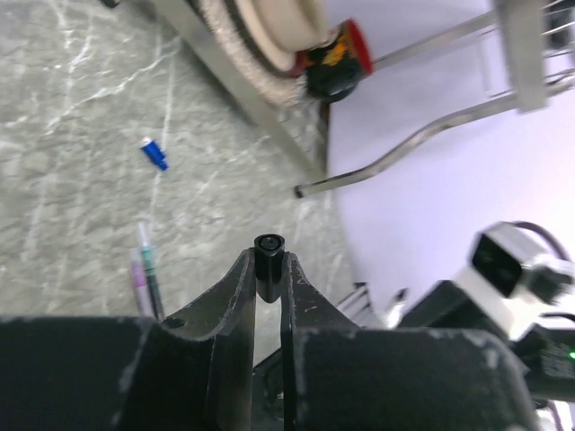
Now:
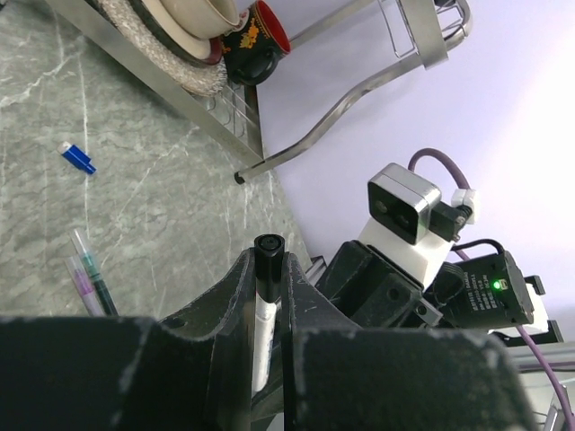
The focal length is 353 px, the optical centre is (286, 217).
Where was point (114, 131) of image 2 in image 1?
[191, 131]
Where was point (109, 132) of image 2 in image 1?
[186, 131]
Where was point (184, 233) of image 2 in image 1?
[237, 240]
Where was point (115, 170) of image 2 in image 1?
[185, 169]
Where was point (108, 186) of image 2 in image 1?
[176, 183]
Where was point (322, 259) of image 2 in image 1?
[364, 285]
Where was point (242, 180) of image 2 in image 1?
[300, 195]
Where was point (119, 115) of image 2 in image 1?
[198, 116]
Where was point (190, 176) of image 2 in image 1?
[253, 184]
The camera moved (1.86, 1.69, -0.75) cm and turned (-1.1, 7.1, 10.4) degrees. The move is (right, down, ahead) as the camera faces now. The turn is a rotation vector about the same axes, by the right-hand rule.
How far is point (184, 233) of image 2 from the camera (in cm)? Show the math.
Same point in image 1: (237, 240)
Lens distortion: small
Without the rotation = (237, 240) rotated by (1.1, -7.1, -10.4) degrees = (196, 246)
Shift in y = 246 - 233 = 13 px
Pixels from centre = 246 - 217 = 29 px
Depth = (focal length * move down - pixels from centre * move ahead) / shift = (353 * 1.69 - 29 * (-0.75)) / 13 = (596.57 - (-21.75)) / 13 = 618.32 / 13 = 47.6 cm
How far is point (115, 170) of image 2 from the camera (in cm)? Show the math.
Same point in image 1: (185, 169)
Lens distortion: small
Without the rotation = (185, 169) rotated by (1.1, -7.1, -10.4) degrees = (127, 184)
Shift in y = 184 - 170 = 14 px
Pixels from centre = 184 - 217 = -33 px
Depth = (focal length * move down - pixels from centre * move ahead) / shift = (353 * 1.69 - (-33) * (-0.75)) / 14 = (596.57 - 24.75) / 14 = 571.82 / 14 = 40.8 cm
